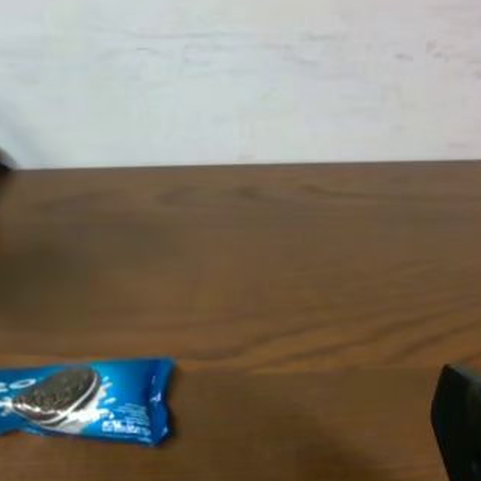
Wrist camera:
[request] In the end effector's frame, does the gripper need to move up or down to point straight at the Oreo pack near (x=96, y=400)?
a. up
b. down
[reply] b
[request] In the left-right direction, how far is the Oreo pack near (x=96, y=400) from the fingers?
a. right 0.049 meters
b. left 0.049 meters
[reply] b
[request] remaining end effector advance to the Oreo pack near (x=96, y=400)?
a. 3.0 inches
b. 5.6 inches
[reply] b
